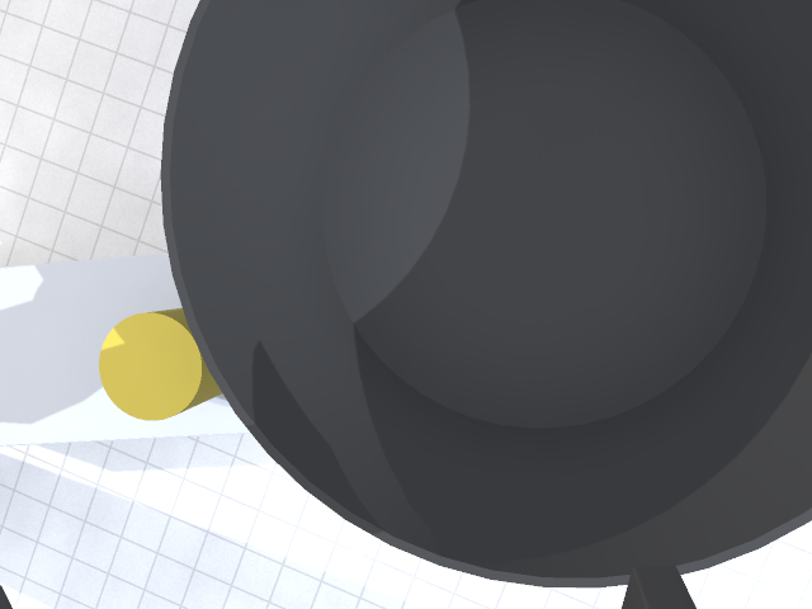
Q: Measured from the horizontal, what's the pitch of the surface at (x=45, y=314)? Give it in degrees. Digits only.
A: 0
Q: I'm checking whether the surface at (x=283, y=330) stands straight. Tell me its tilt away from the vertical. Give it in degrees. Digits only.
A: 6
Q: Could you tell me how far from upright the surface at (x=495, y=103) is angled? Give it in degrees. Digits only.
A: 90
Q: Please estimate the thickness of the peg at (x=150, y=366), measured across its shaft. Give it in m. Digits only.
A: 0.030
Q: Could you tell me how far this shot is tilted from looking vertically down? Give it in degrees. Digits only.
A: 8
